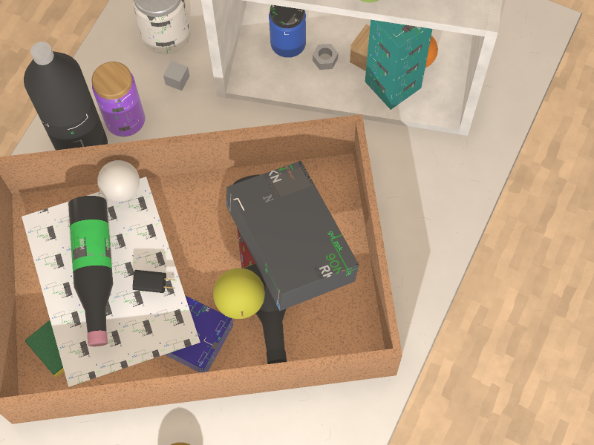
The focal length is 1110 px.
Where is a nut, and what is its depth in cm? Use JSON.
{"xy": [326, 50], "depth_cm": 192.6}
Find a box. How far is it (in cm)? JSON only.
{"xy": [396, 60], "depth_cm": 174.4}
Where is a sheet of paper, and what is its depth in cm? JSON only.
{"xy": [127, 308], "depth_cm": 173.3}
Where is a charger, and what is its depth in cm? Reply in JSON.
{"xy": [150, 281], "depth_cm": 172.3}
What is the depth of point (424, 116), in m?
1.887
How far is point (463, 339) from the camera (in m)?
2.412
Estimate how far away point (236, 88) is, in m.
1.912
